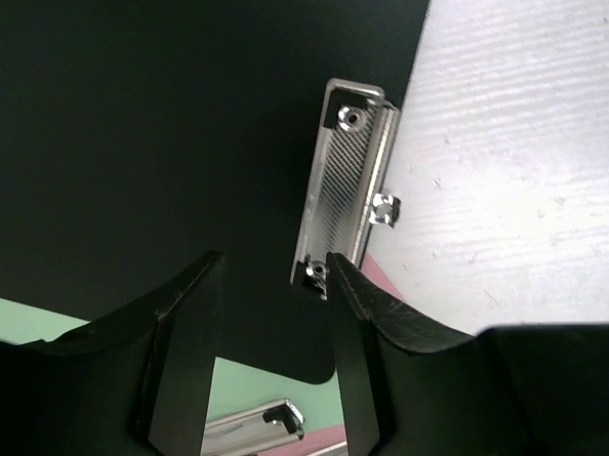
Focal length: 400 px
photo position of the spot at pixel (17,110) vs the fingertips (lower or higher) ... higher
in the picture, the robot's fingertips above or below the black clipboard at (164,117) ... below
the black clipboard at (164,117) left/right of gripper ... left
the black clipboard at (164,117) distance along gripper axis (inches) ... 2.5
